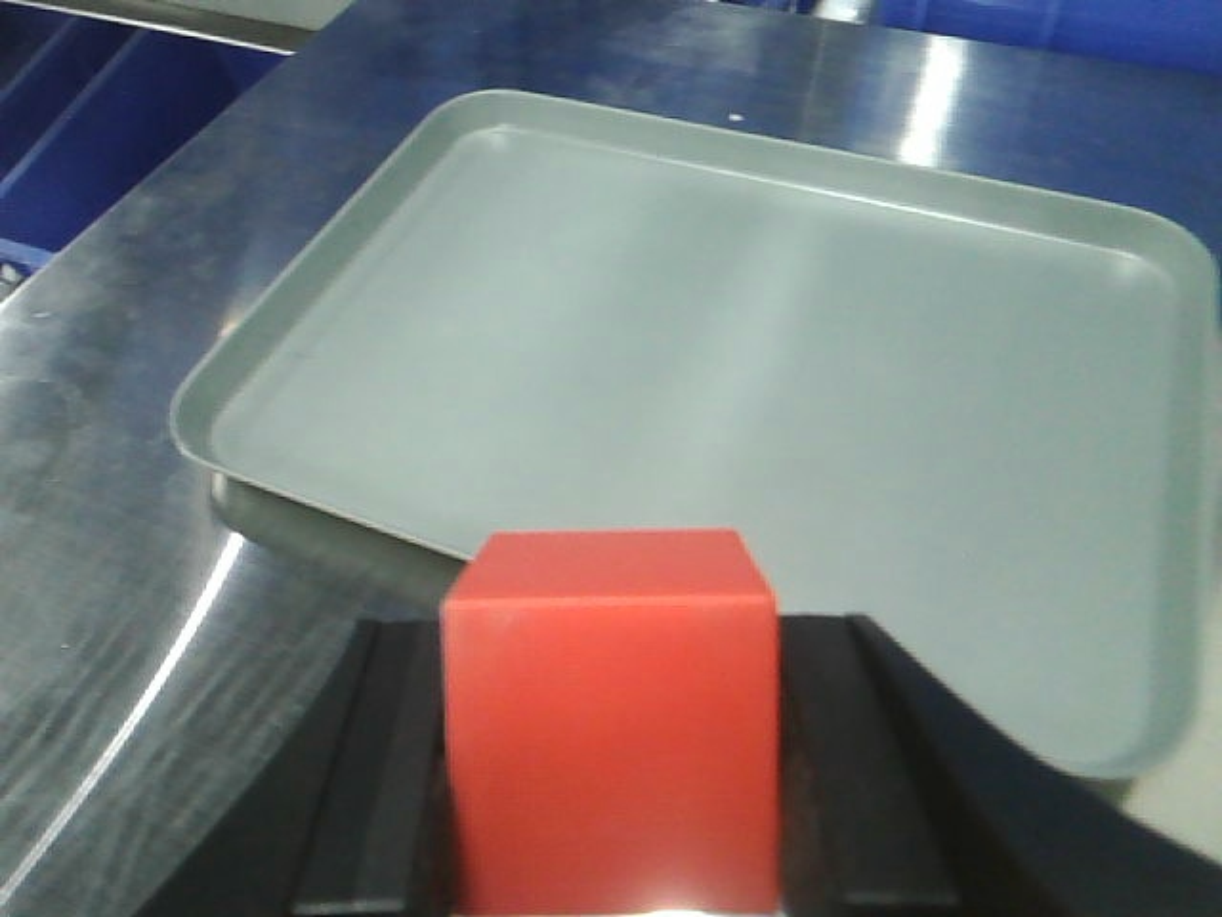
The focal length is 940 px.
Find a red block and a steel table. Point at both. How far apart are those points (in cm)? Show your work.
Red block: at (611, 726), depth ≈ 9.2 cm
Steel table: at (115, 440), depth ≈ 34.3 cm
Difference across the image ≈ 18.0 cm
Depth difference = 34.3 - 9.2 = 25.1 cm
Distance = √(difference across the image² + depth difference²) = √(18.0² + 25.1²) = 30.9 cm
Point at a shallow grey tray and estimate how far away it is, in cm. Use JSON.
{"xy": [802, 344], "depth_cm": 35.2}
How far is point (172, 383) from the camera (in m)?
0.360
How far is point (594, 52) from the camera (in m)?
0.495
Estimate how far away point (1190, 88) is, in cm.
44.1
